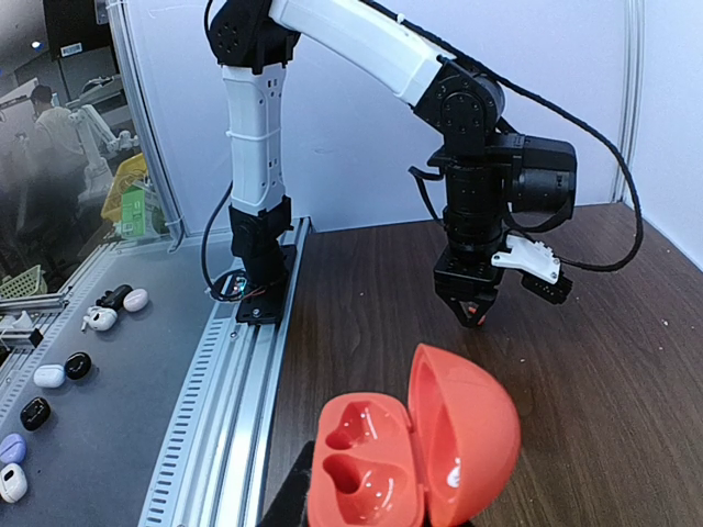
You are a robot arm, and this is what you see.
**Question:** Looking at this photo, what's the depth of point (482, 52) in m? A rough figure will do.
**Answer:** 0.58 meters, roughly.

**Question:** Which one is more in the foreground, point (488, 105) or the charging case near (415, 450)?
**Answer:** The charging case near (415, 450) sits closer.

**Question:** Tell me: point (477, 425) or point (119, 157), which is nearer the camera?
**Answer:** It looks like point (477, 425) is nearer.

**Question:** Can you tell how far point (532, 169) is from the camera in m? A rough figure will do.
**Answer:** Close to 0.29 meters.

**Question:** How long would a straight line from the charging case near (415, 450) to point (482, 52) be in m? A rough figure will do.
**Answer:** Close to 0.70 meters.

**Question:** how far away is point (157, 331) from the camera in this shot
(Unit: m) A rough figure will do.
**Answer:** It's about 0.52 meters away.

**Question:** How far off is point (157, 331) from point (488, 105) in m? A rough figure will do.
**Answer:** Just about 0.54 meters.

